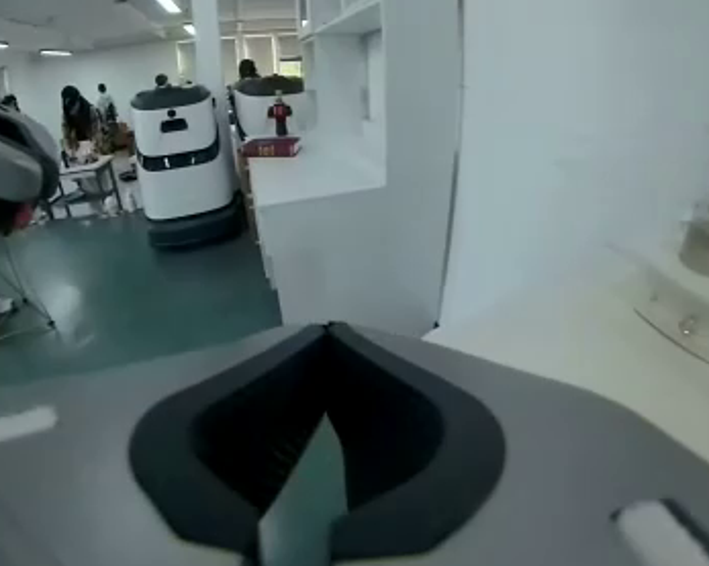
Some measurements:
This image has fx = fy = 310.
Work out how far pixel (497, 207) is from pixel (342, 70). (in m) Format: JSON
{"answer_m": 1.115}
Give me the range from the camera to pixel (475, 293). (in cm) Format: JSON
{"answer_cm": 112.7}
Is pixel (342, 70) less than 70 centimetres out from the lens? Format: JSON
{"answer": false}
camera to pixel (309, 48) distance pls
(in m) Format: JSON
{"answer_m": 1.370}
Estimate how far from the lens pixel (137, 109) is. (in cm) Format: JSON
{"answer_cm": 154.1}
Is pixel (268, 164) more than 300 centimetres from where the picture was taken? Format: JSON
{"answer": false}
